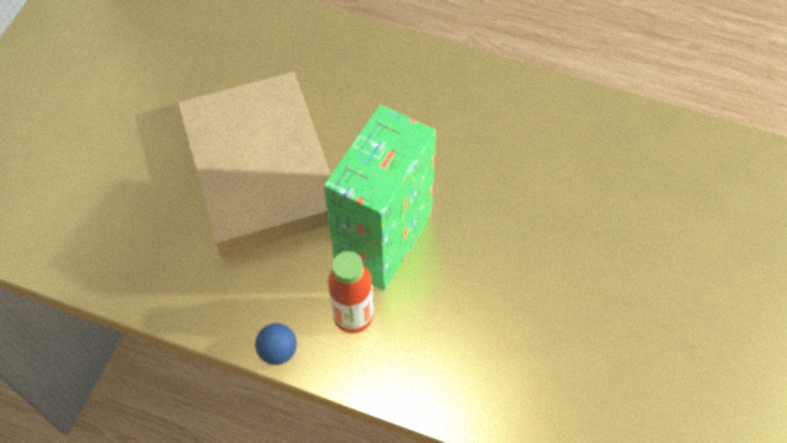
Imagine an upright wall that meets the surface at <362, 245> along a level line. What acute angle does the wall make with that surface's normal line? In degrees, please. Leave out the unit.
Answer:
90
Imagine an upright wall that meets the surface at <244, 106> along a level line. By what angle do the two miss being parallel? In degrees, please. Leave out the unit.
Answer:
90
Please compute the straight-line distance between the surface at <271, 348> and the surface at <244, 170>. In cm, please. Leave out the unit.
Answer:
22.8
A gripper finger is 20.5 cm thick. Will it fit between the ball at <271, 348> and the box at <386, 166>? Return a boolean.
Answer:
False
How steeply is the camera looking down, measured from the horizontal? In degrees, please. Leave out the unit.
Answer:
61
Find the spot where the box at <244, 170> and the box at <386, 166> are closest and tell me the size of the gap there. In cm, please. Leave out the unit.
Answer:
2.1
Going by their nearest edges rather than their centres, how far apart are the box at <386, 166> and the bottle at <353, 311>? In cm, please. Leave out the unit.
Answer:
1.9
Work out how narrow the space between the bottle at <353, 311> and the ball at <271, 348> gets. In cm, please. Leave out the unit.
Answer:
4.7
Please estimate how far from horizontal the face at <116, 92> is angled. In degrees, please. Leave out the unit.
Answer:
0
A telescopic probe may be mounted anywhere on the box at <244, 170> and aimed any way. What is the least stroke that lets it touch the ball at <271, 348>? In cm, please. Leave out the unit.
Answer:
11.0
